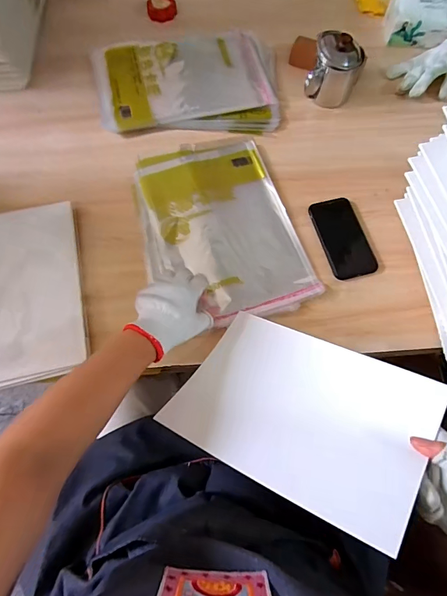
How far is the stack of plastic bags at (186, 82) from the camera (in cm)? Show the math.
Endpoints: (99, 99), (276, 81)
Real size ≈ 35.7 cm
Size in the image = √((276 - 99)² + (99 - 81)²) = 178 px
Focal length ≈ 370 px
Distance from the camera = focal length · real size / size in the image = 370 · 35.7 / 178 = 74.2 cm
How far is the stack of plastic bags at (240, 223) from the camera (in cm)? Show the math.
Endpoints: (182, 149), (226, 326)
Real size ≈ 31.5 cm
Size in the image = √((226 - 182)² + (326 - 149)²) = 182 px
Distance from the camera = focal length · real size / size in the image = 370 · 31.5 / 182 = 64.0 cm
